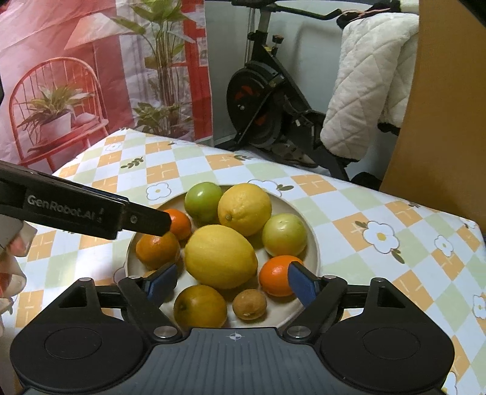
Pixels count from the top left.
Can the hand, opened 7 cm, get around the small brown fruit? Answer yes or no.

yes

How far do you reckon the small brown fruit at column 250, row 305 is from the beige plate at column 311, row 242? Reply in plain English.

9.4 cm or so.

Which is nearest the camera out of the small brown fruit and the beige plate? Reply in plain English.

It looks like the small brown fruit is nearer.

